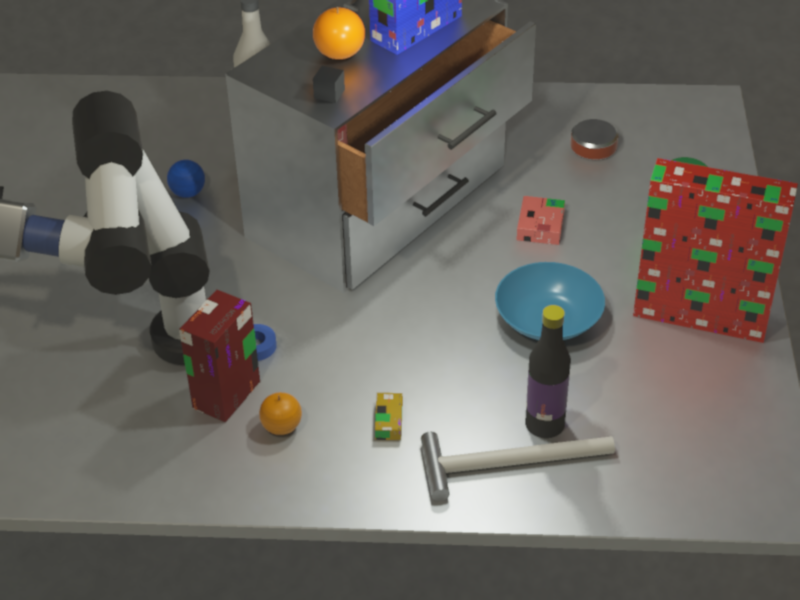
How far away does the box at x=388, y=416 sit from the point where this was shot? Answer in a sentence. The distance between the lens and the box at x=388, y=416 is 2.19 m.
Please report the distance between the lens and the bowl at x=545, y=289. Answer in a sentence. The scene depth at the bowl at x=545, y=289 is 2.40 m.
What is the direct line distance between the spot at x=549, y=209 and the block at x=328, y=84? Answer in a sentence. The vector from the spot at x=549, y=209 to the block at x=328, y=84 has a length of 0.50 m.
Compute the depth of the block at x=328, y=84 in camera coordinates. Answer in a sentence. In this image, the depth of the block at x=328, y=84 is roughly 2.21 m.
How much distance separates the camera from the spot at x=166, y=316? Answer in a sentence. The scene depth at the spot at x=166, y=316 is 2.27 m.
